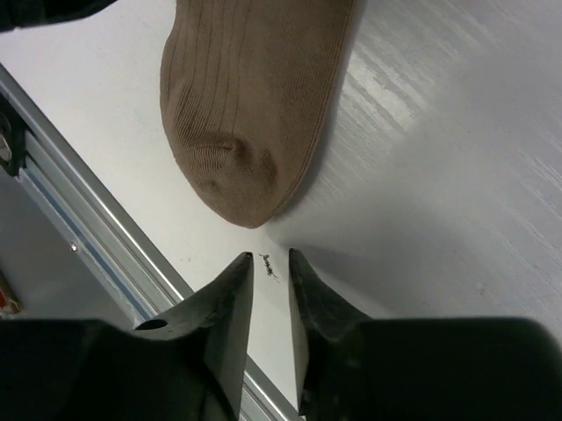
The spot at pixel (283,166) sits 13 centimetres from the camera.
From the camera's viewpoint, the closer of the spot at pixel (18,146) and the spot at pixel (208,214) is the spot at pixel (208,214).
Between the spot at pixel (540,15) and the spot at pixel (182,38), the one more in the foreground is the spot at pixel (540,15).
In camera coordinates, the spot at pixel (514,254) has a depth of 10 centimetres.
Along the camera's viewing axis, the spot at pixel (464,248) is 11 centimetres out.
